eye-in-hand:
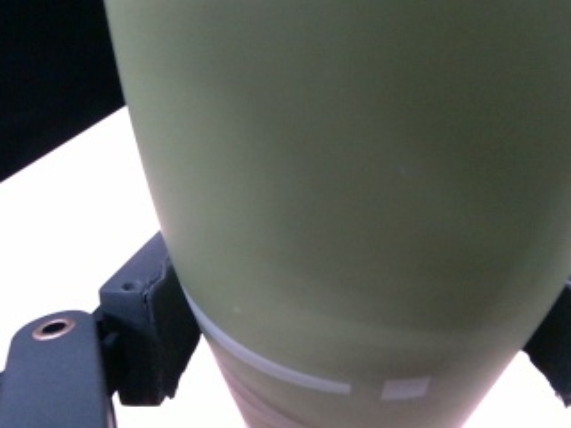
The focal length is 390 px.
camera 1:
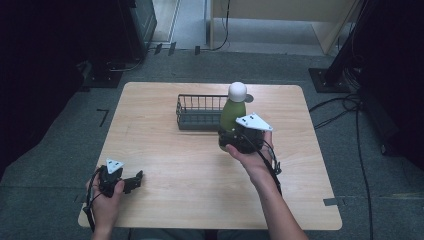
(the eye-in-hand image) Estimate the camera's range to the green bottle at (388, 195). 40 mm
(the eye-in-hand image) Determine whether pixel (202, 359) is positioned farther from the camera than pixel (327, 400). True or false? true
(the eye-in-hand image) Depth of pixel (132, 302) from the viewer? 70 mm
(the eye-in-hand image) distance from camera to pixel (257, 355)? 62 mm
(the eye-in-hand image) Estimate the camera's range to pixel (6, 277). 362 mm
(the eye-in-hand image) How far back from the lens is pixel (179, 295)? 79 mm
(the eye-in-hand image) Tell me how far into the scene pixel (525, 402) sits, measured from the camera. 234 mm
